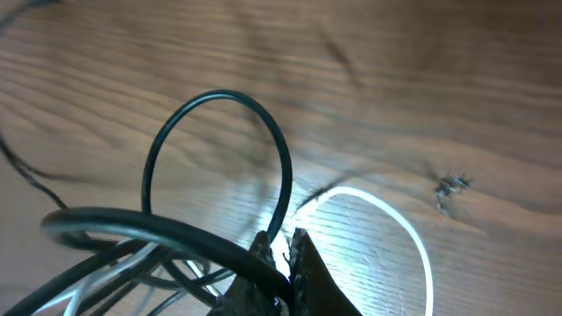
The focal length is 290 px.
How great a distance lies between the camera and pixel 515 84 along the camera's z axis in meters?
0.153

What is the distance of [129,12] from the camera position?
0.727ft

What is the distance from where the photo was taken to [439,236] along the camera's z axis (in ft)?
0.576

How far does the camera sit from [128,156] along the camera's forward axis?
0.797 ft

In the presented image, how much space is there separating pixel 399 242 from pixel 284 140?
0.101 meters

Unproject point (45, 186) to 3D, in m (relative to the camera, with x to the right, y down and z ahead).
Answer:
(-0.233, 0.030, 0.282)

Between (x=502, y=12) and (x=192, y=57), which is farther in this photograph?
(x=192, y=57)

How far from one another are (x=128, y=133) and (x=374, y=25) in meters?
0.205

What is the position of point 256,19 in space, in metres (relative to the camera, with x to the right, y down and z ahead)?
(-0.014, -0.092, 0.191)

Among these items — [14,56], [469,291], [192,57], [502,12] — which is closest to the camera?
[502,12]

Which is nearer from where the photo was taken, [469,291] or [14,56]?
[469,291]

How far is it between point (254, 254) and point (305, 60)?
0.143 metres

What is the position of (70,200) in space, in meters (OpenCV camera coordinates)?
(-0.201, 0.043, 0.274)

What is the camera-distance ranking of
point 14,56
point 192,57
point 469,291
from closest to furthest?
point 469,291 → point 192,57 → point 14,56

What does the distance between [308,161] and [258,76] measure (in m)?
0.068

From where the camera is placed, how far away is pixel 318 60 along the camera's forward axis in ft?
0.599

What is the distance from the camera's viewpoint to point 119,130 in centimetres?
24.2

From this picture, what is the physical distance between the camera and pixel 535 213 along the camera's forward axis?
15.8cm

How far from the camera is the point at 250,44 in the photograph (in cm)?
19.5

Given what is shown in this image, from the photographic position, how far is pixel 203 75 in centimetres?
20.9

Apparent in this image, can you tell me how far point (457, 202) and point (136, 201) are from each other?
24.4 centimetres

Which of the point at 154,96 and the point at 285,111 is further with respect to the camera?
the point at 154,96

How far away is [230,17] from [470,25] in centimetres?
14.7
